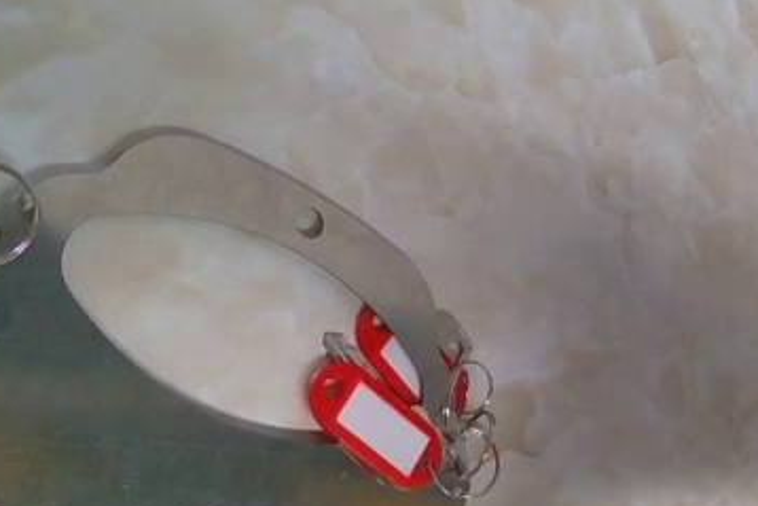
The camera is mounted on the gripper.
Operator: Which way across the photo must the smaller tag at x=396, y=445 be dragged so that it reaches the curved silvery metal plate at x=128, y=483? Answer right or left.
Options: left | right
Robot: left
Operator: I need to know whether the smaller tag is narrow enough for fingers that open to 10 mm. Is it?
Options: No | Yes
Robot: No
